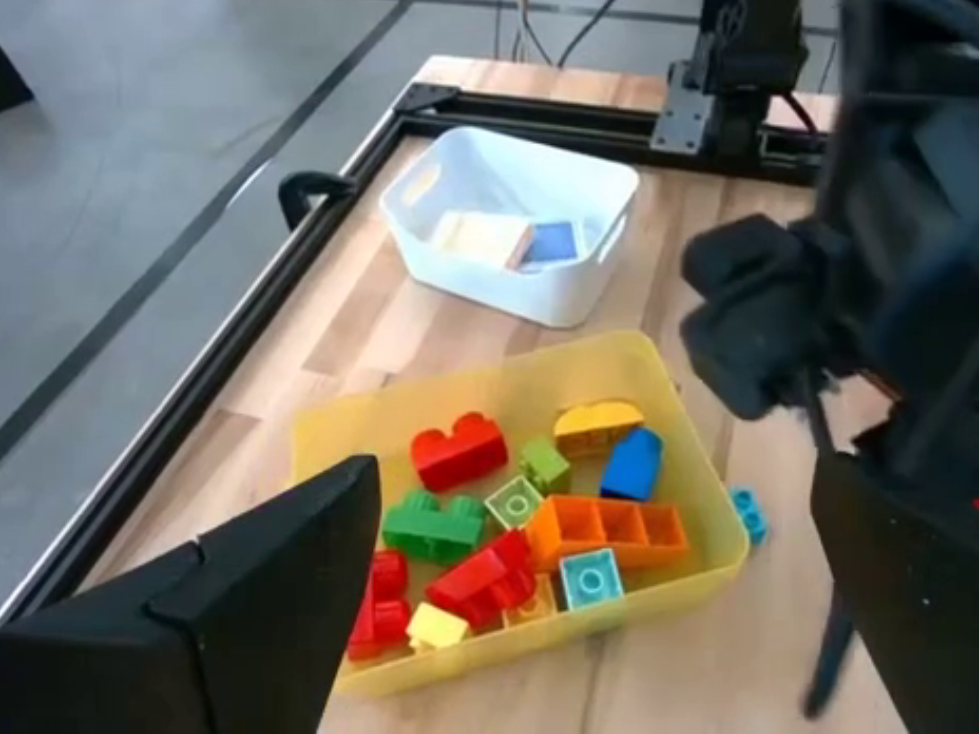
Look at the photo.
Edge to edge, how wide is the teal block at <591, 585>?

Roughly 0.03 meters

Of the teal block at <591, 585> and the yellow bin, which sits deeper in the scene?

The yellow bin

